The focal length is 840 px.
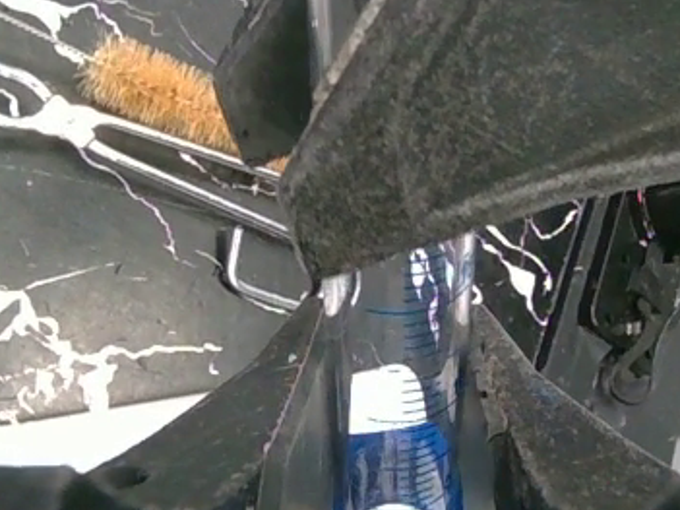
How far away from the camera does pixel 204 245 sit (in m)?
0.320

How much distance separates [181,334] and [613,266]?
260 mm

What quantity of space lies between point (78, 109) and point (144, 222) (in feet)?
0.147

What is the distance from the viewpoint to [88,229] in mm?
294

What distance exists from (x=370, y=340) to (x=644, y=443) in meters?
0.404

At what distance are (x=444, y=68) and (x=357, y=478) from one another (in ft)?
0.206

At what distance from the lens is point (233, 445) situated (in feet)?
0.276

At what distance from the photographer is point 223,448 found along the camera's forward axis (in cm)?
8.3

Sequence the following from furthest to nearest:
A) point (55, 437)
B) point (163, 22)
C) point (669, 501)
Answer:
point (163, 22) → point (55, 437) → point (669, 501)

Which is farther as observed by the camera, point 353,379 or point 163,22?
point 163,22

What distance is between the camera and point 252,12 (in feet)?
0.330

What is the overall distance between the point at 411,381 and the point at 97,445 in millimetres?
194

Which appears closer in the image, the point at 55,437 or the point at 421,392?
the point at 421,392

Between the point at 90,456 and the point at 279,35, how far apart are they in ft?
0.696

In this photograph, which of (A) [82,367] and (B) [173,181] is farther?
(B) [173,181]

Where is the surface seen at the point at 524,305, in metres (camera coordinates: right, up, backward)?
(0.094, -0.025, -0.420)

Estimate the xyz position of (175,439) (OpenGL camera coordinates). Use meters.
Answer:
(-0.017, -0.019, -0.089)

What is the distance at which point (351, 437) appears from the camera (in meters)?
0.113

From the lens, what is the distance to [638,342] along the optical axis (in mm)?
463

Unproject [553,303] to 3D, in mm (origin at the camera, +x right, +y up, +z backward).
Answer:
(112, -25, -434)

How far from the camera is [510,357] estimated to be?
113 mm

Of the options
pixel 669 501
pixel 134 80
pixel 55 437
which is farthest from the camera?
pixel 134 80

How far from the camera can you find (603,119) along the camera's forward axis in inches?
3.20
